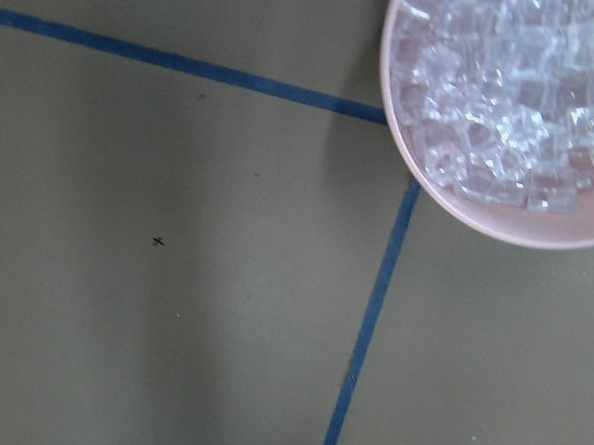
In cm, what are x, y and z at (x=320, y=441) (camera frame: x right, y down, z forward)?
(1.8, 17.5, 40.3)

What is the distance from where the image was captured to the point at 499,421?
406 millimetres

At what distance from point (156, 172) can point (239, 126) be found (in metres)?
0.07

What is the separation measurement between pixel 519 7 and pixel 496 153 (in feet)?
0.26

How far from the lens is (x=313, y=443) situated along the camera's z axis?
0.40 metres

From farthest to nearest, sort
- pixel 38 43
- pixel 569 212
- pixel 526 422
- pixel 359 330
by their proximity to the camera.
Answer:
pixel 526 422 > pixel 359 330 > pixel 38 43 > pixel 569 212

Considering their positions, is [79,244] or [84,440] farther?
[84,440]

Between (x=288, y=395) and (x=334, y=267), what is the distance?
4.31 inches

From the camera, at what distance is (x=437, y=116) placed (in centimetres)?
28.8

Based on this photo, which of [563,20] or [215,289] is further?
[215,289]

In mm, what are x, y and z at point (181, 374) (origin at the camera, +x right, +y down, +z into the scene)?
(-89, 116, 383)

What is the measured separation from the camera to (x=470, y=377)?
15.55 inches

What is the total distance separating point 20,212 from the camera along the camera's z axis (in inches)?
13.69

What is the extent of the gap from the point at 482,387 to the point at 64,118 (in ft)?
1.21

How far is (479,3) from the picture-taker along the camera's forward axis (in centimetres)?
27.1

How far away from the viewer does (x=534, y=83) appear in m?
0.28

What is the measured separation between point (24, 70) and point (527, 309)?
0.40 metres

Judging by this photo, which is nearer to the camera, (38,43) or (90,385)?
(38,43)

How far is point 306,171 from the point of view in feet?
1.15

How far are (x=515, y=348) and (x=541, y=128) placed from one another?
18.4cm

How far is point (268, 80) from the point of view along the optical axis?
0.34m

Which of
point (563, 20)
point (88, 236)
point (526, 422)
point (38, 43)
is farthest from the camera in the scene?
point (526, 422)

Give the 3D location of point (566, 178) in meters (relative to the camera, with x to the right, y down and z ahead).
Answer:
(0.160, -0.026, 0.301)
